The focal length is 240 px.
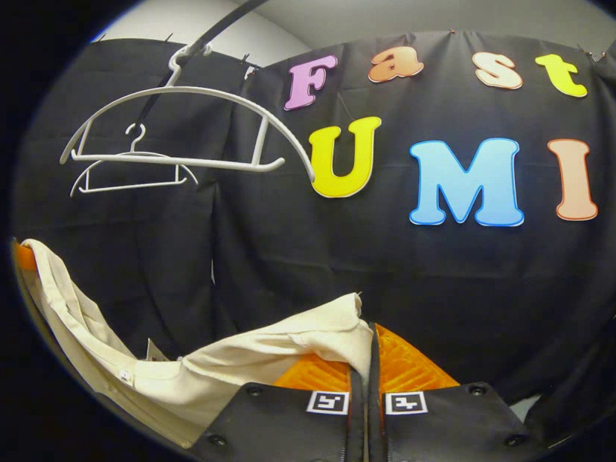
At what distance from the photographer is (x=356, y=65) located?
735mm

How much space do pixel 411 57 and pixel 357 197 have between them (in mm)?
668

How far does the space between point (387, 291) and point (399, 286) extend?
0.041 meters

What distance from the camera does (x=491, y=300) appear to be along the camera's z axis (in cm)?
48.4

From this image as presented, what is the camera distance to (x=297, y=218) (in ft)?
2.789

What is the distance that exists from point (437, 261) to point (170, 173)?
1.309 m

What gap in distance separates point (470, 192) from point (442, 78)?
476 millimetres

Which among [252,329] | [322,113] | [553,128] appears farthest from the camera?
[252,329]

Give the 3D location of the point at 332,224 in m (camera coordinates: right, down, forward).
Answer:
(0.078, -0.024, 0.767)

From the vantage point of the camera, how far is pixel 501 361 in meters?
0.458

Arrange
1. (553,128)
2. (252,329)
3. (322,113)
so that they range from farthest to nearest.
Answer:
(252,329), (322,113), (553,128)

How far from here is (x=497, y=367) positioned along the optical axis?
0.462 m

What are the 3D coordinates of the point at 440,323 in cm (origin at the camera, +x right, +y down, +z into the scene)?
(36.6, 31.5, 56.6)

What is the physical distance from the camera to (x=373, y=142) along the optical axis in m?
0.693

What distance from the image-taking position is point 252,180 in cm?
100.3

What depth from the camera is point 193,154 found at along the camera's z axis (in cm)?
113.9

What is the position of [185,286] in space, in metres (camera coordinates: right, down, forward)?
(-0.643, 0.315, 1.072)

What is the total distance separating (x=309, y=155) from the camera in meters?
0.839

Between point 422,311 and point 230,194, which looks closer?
point 422,311

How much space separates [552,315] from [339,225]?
2.539ft

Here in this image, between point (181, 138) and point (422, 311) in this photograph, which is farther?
point (181, 138)

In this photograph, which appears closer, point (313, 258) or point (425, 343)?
point (425, 343)

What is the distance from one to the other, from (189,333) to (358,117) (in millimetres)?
1382
